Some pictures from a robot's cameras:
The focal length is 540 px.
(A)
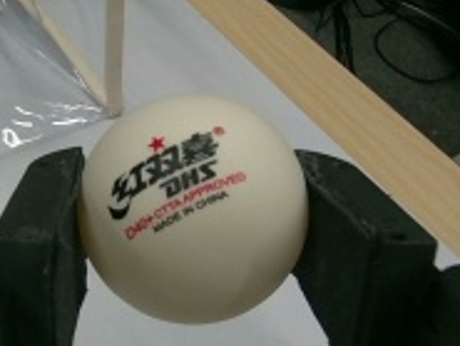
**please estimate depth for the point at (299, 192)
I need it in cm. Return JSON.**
{"answer_cm": 9.3}

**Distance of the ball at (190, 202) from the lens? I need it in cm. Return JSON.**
{"answer_cm": 8.4}

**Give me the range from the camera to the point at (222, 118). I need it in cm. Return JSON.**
{"answer_cm": 9.1}

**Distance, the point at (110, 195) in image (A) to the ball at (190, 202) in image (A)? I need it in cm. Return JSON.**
{"answer_cm": 1.4}

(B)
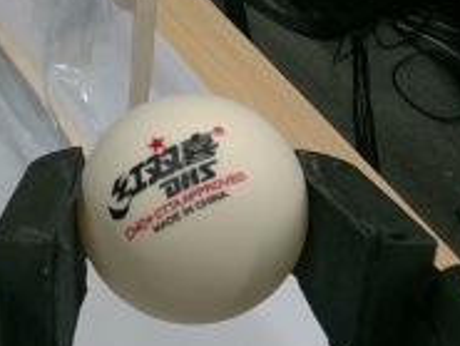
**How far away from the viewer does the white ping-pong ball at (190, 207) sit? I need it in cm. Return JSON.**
{"answer_cm": 8.4}

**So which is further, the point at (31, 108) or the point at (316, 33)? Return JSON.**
{"answer": "point at (316, 33)"}

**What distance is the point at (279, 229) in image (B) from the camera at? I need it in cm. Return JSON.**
{"answer_cm": 8.9}

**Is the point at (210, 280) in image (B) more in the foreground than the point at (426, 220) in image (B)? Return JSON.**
{"answer": true}

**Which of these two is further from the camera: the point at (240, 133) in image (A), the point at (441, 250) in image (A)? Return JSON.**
{"answer": "point at (441, 250) in image (A)"}

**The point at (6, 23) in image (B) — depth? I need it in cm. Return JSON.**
{"answer_cm": 40.5}

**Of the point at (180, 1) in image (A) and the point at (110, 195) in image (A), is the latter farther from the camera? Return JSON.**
{"answer": false}

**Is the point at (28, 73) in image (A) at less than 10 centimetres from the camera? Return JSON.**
{"answer": false}

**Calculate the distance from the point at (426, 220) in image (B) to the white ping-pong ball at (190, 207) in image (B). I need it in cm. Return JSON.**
{"answer_cm": 132.6}

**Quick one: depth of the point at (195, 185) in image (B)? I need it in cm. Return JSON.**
{"answer_cm": 8.5}

